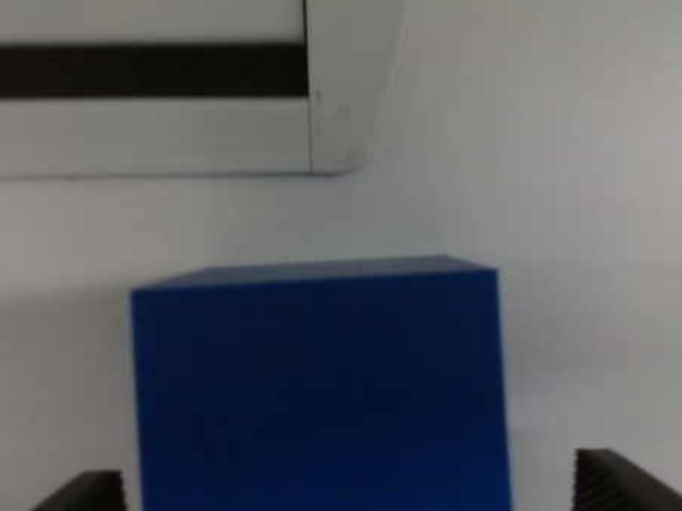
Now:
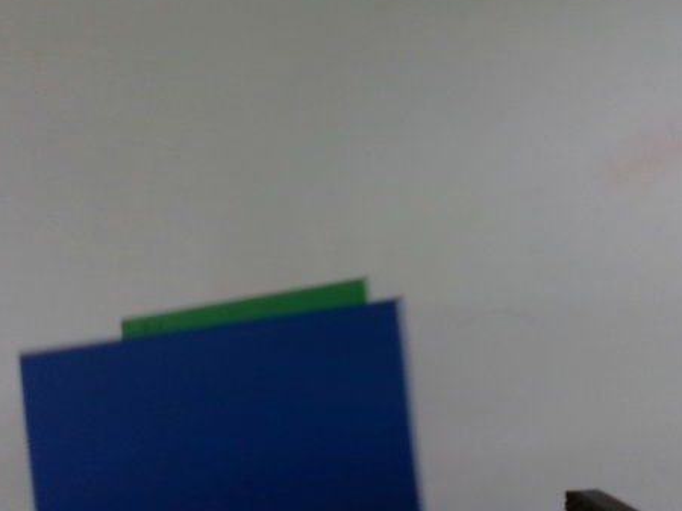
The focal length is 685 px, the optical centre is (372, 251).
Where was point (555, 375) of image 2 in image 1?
out of view
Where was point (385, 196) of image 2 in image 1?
out of view
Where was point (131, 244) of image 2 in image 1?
out of view
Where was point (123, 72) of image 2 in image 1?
out of view
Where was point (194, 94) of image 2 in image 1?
out of view
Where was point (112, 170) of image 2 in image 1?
out of view
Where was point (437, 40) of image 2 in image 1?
out of view
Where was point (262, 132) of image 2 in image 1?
out of view
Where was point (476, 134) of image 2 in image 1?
out of view
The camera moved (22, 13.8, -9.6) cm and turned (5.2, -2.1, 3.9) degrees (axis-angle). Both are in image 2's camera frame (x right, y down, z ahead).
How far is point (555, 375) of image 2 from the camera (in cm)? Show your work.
In image 1: out of view, so can't triangulate
Depth by eye: about 22.3 cm
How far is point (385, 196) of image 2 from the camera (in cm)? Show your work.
In image 1: out of view, so can't triangulate
Depth by eye: about 22.5 cm
